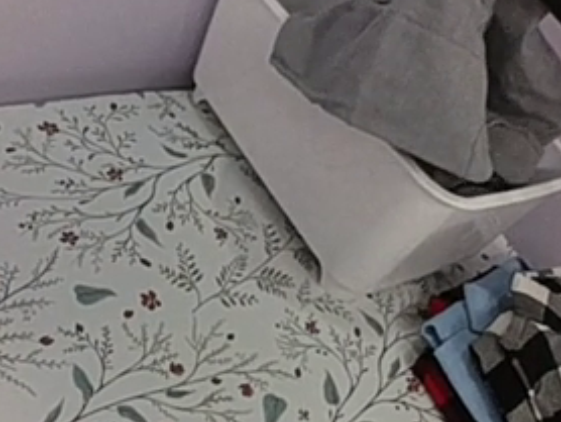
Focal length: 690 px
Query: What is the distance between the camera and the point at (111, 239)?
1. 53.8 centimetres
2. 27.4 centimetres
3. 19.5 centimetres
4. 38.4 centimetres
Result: 1. 53.8 centimetres
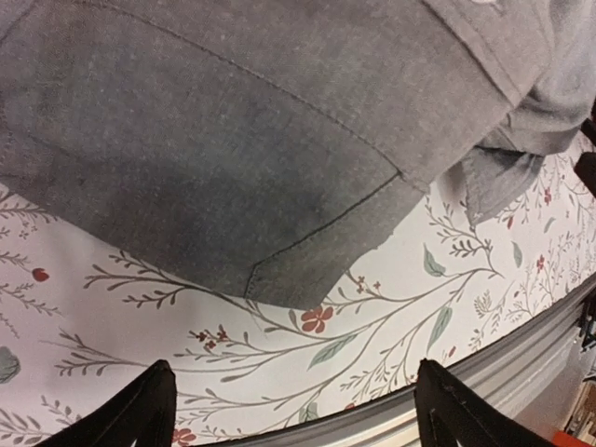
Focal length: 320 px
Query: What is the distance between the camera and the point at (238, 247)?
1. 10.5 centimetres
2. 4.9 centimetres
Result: 1. 10.5 centimetres
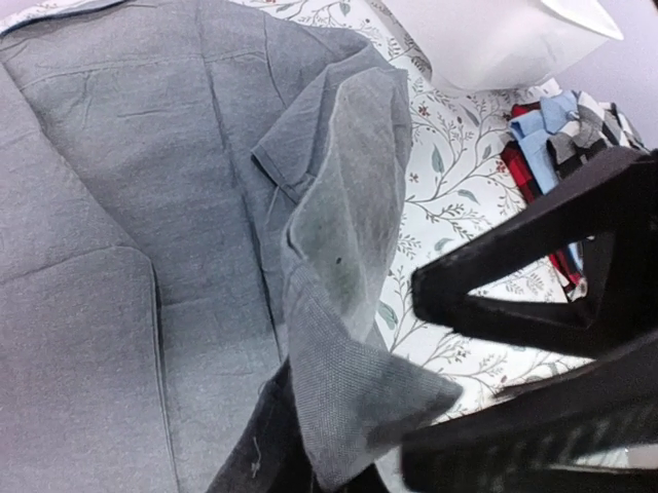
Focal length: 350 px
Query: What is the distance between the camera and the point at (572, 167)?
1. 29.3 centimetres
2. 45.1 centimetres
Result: 1. 29.3 centimetres
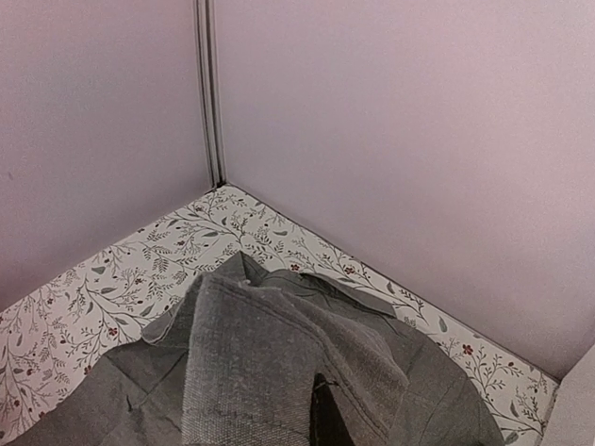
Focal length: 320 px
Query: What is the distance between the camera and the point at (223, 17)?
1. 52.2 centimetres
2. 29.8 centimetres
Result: 1. 52.2 centimetres
